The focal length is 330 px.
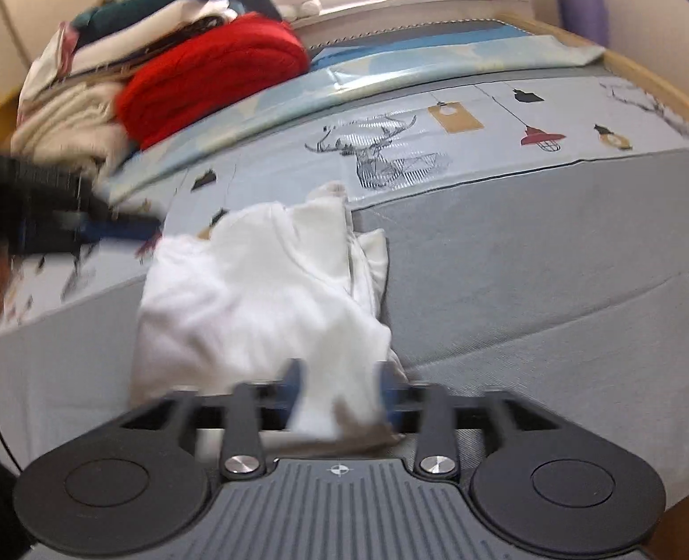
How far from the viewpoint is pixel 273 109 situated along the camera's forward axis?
2.245 feet

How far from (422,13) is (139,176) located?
1209 mm

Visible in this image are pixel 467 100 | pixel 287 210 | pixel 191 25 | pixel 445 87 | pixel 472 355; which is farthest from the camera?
pixel 191 25

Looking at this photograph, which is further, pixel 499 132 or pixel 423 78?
pixel 423 78

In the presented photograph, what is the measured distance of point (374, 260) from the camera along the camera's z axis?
313mm

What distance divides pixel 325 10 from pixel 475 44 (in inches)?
27.71

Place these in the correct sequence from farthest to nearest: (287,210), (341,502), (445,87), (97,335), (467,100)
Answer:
(445,87)
(467,100)
(97,335)
(287,210)
(341,502)

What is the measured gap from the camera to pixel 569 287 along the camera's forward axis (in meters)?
0.239

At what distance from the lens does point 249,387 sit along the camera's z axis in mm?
90

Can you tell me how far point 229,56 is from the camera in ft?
2.271

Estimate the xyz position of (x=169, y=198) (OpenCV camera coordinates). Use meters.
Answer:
(-0.339, -0.161, 0.574)

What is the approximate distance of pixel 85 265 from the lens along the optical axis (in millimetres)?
534

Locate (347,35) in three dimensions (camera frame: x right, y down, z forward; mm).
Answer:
(14, -993, 1088)

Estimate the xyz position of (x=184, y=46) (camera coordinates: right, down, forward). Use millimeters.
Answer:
(-449, -668, 692)

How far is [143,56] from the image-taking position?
71.5cm

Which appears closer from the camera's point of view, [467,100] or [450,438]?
[450,438]

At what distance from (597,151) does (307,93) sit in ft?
2.051

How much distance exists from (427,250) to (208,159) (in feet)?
1.778

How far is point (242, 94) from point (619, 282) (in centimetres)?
94.6

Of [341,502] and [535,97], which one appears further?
[535,97]

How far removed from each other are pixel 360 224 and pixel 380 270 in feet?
0.255

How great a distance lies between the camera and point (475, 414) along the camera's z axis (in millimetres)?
79

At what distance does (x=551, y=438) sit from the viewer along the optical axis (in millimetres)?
58
